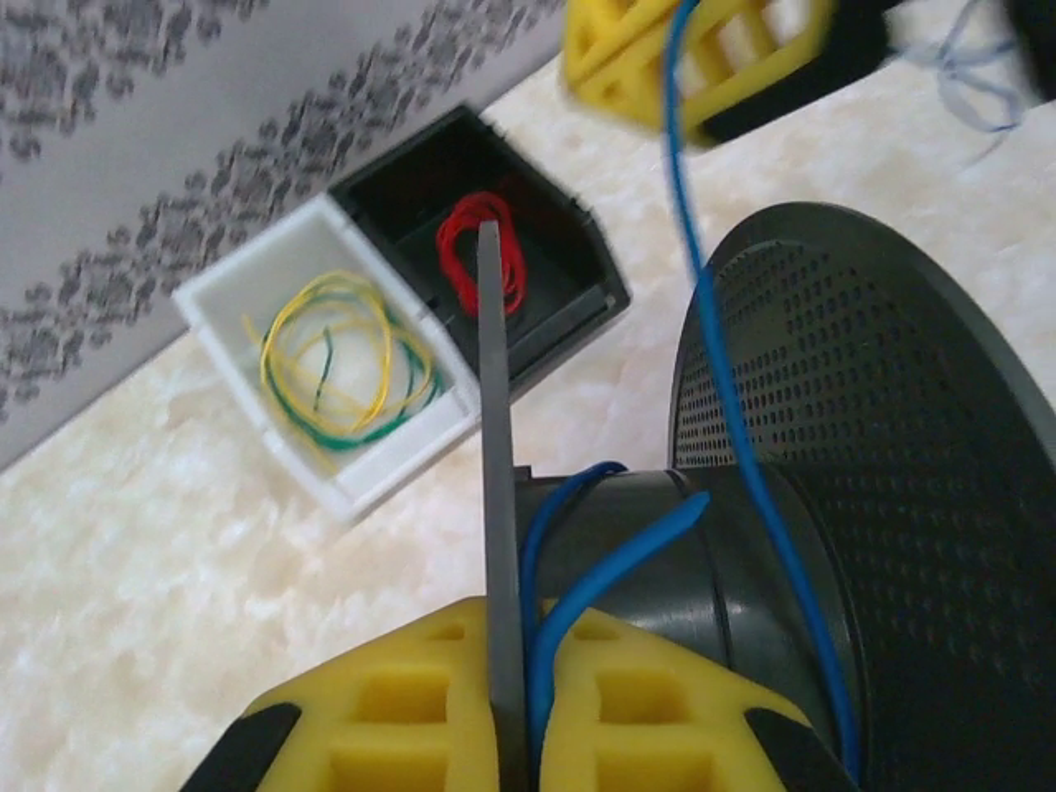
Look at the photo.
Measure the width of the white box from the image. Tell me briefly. The white box: about 0.122 meters.
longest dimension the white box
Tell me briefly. Roughly 0.188 meters at its longest.
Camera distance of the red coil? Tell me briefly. Roughly 0.501 meters from the viewpoint.
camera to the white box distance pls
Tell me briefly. Roughly 0.446 meters from the viewpoint.
